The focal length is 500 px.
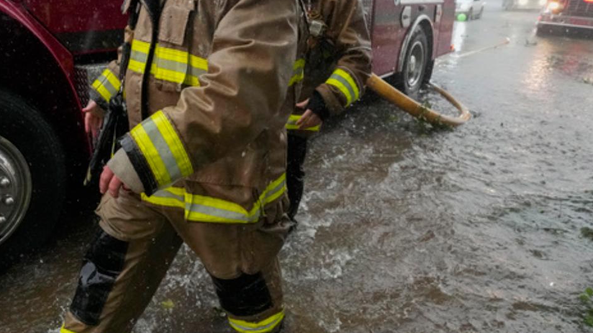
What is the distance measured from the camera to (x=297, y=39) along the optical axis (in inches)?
57.9

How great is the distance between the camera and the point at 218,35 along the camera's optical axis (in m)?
1.28

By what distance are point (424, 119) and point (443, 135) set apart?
235mm

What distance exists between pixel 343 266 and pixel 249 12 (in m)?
1.78

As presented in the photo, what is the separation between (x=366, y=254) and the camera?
291 centimetres

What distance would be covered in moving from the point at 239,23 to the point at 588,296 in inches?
87.7

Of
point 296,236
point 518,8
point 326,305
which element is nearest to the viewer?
point 326,305

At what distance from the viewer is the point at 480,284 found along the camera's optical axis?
280 cm

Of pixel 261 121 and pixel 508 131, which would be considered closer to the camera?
pixel 261 121

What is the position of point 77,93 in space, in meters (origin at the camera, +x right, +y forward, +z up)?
(-1.10, 2.31, 0.36)

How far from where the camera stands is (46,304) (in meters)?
2.16

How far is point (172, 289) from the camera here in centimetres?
241

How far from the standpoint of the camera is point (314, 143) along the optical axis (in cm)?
474

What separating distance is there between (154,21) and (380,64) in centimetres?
407

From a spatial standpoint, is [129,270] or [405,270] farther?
[405,270]

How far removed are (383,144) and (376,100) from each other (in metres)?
1.79

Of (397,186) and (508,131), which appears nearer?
(397,186)

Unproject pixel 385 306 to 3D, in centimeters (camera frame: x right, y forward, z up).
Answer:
(37, 252, -62)

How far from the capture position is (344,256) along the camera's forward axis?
286cm

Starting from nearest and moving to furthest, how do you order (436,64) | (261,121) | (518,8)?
(261,121) → (436,64) → (518,8)

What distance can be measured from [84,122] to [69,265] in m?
0.80

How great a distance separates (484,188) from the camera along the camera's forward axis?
4.00 m

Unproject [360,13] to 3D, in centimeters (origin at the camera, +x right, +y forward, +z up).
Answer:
(31, 258, 79)
